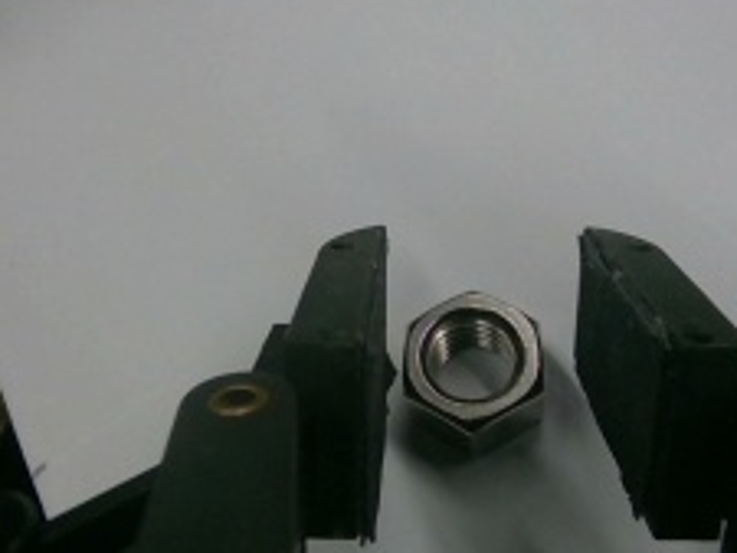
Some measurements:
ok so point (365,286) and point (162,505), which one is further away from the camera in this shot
point (365,286)

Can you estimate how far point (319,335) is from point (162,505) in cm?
2.2

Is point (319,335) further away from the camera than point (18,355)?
No

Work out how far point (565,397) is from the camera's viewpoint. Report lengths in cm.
11.3

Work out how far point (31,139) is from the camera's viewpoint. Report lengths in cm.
16.8

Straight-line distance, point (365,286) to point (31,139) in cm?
12.1

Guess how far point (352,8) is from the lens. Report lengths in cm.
17.4

